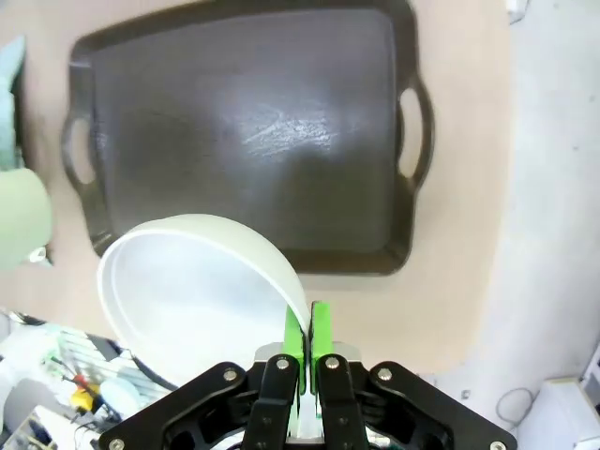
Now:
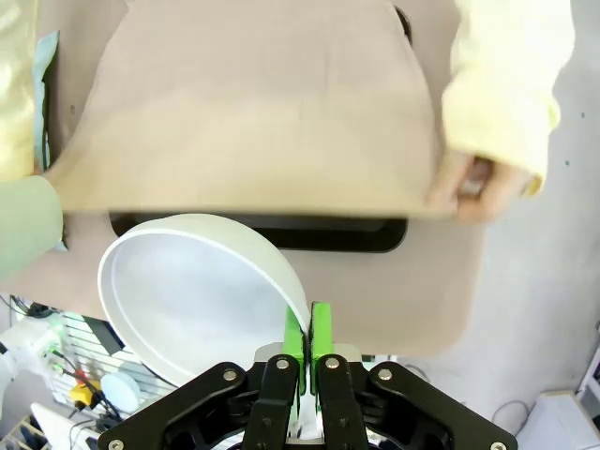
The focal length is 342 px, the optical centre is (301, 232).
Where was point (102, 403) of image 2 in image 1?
[103, 406]
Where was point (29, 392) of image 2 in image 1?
[32, 396]
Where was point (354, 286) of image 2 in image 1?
[352, 308]
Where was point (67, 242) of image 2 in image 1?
[51, 258]
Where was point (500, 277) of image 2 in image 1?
[505, 264]
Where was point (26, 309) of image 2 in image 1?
[23, 318]
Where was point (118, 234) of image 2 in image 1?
[99, 255]
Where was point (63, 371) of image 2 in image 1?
[62, 377]
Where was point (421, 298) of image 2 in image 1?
[424, 319]
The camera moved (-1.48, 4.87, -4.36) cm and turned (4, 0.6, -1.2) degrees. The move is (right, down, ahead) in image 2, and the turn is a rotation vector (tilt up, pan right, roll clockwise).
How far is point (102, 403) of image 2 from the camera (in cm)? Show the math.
Same point in image 1: (103, 406)
Lens distortion: too large to triangulate
Depth ≈ 74.7 cm
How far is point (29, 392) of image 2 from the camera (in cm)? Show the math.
Same point in image 1: (32, 396)
Lens distortion: too large to triangulate
Depth ≈ 88.4 cm
